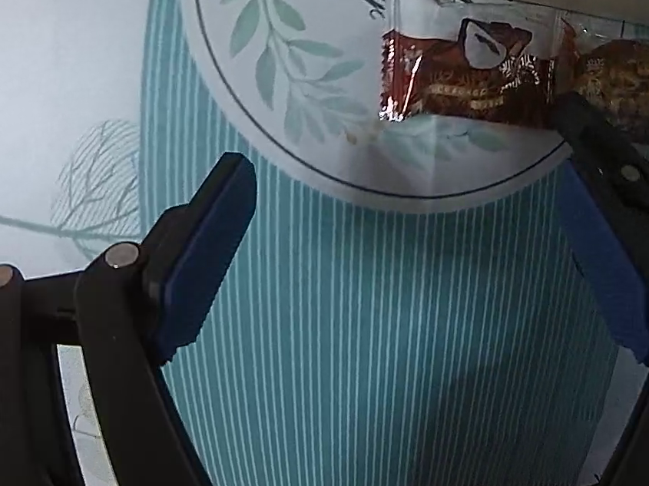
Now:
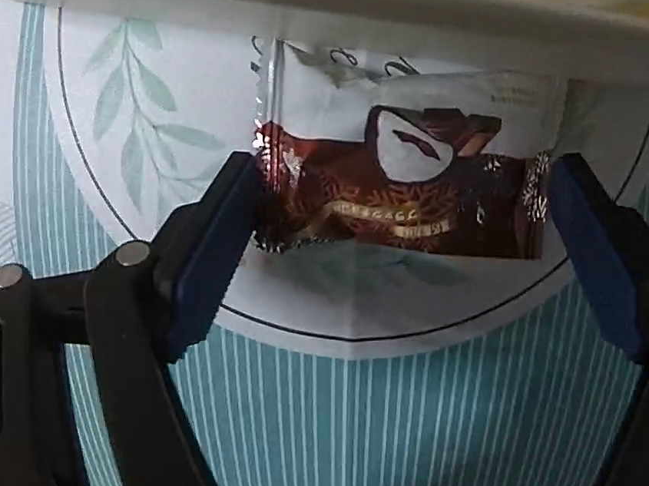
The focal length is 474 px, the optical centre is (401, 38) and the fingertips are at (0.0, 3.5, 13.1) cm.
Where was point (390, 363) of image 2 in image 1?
[457, 216]
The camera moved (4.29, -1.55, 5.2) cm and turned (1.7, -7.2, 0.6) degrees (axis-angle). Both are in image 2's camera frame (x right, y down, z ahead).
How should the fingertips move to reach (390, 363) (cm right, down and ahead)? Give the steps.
In image 1: (457, 216)
Lens distortion: large, but it has little effect on this depth
Corrected for the turn = (457, 216) rotated by (-1.7, 7.2, -0.6) degrees = (522, 236)
Disparity in x = 522 - 390 = 132 px
Pixels from centre = 522 - 401 = 121 px
Depth = (focal length * move right - pixels from centre * move ahead) / disparity = (474 * 4.29 - 121 * 5.2) / 132 = (2033.46 - 629.2) / 132 = 1404.26 / 132 = 10.6 cm
Right of the camera: about -0.3 cm
Down from the camera: about 8.8 cm
From the fingertips = (right, down, depth) - fingertips = (-0.3, 8.8, 10.6) - (0.0, 3.5, 13.1) = (-0.3, 5.3, -2.5) cm
Between the fingers? no
